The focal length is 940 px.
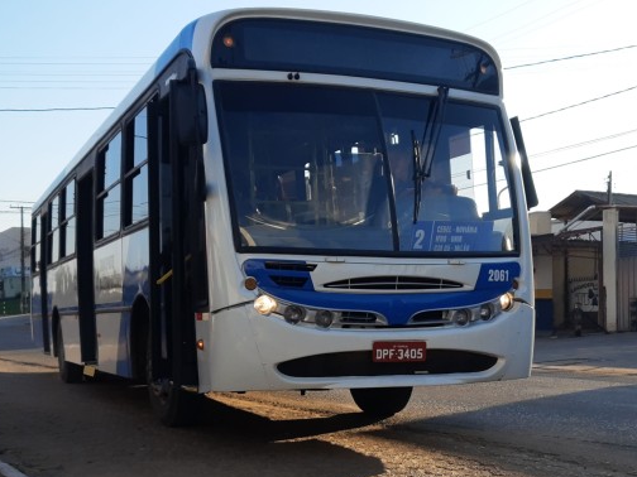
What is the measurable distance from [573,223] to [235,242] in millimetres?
29491

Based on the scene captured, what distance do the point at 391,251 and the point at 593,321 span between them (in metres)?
26.1

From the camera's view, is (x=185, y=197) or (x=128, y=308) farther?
(x=128, y=308)

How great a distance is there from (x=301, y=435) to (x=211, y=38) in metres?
3.67

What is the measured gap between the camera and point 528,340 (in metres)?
7.78

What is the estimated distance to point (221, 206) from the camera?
277 inches

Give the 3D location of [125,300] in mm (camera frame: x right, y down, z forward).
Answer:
(-1947, 632, 9436)

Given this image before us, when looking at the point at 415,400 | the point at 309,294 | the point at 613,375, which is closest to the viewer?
the point at 309,294

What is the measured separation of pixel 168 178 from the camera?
7763 mm

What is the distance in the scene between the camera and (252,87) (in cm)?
740

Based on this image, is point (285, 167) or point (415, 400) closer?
point (285, 167)

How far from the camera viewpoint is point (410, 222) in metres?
7.41

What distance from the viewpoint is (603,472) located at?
670 centimetres

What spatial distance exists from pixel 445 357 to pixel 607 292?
2483 centimetres

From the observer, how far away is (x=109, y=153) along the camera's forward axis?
10598 mm

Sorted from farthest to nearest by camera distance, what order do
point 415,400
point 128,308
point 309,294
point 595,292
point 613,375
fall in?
point 595,292, point 613,375, point 415,400, point 128,308, point 309,294

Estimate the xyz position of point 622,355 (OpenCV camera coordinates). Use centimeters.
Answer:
(674, 259, 2105)

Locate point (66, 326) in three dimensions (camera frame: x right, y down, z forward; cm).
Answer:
(-367, 128, 1360)

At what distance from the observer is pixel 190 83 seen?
7178 millimetres

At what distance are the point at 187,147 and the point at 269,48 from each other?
1.05 meters

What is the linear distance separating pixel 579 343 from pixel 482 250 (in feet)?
64.4

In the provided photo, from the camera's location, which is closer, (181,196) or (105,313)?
(181,196)

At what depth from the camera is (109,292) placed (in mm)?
10324
